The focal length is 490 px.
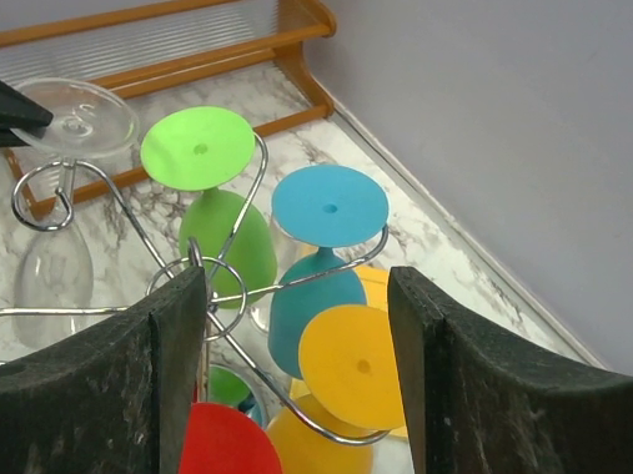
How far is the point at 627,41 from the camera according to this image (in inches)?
19.13

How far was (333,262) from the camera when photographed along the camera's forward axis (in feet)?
1.163

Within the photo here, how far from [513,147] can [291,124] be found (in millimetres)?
355

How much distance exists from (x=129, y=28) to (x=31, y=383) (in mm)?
798

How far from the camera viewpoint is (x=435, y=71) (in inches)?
27.31

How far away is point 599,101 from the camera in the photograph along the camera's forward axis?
0.534 meters

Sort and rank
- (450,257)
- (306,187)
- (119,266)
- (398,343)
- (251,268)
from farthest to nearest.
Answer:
(450,257)
(119,266)
(251,268)
(306,187)
(398,343)

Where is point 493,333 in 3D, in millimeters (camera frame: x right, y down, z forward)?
(33, 18, 93)

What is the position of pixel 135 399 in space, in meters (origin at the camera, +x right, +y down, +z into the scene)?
(-0.032, 0.029, 0.089)

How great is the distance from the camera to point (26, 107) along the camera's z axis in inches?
9.82

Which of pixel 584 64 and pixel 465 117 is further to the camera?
pixel 465 117

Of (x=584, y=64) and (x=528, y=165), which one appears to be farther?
(x=528, y=165)

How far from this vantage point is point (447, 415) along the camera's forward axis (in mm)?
90

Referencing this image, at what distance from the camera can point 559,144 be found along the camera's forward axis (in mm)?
595

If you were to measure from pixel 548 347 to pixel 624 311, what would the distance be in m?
0.109

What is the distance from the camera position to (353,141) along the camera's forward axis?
2.767 ft

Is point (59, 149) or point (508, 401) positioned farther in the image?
point (59, 149)

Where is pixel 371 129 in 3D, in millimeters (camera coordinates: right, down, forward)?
(97, -190, 856)

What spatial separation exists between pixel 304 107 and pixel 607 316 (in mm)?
571

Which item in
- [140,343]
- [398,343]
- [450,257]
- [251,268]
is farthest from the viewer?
[450,257]

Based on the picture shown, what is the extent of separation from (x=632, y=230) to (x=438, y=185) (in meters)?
0.288

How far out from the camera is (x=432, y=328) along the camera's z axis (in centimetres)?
9.8

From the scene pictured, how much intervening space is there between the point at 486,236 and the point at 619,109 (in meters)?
0.282
